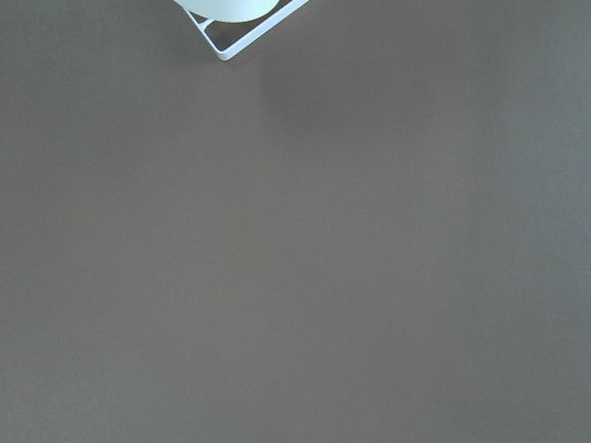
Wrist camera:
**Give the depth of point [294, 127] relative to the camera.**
31.5cm

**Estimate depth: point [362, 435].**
31.1cm

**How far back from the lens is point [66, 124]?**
32.0cm

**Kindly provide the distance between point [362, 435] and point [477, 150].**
20.0cm

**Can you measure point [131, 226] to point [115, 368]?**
9.4cm

